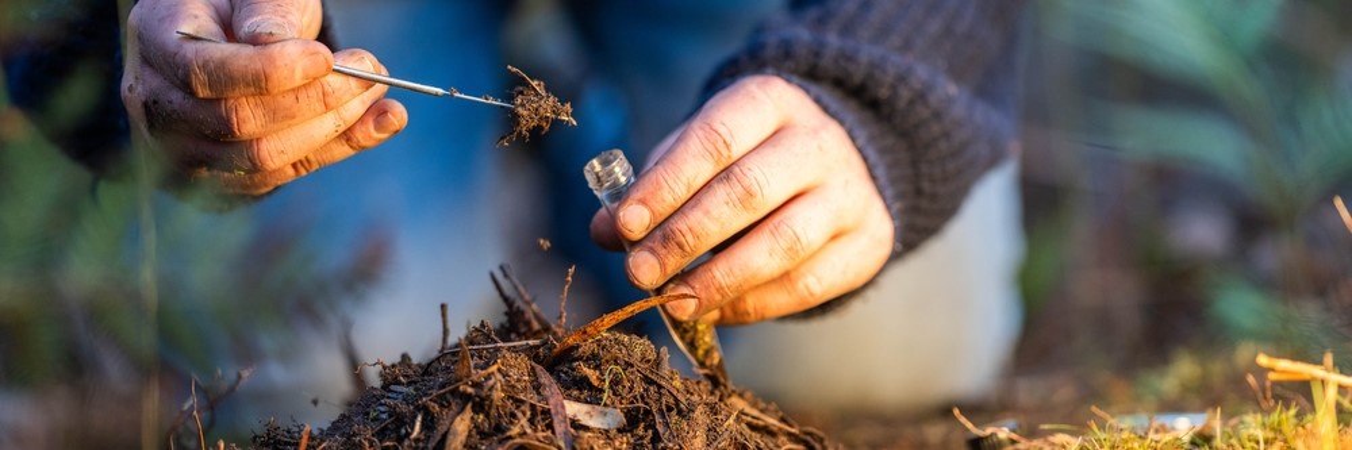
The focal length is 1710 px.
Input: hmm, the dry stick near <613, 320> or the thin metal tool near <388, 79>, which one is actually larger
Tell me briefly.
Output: The thin metal tool is larger.
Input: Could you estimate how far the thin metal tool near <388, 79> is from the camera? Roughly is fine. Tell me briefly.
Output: It's roughly 710 mm from the lens.
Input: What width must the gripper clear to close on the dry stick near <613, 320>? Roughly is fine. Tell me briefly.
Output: Close to 5 mm.
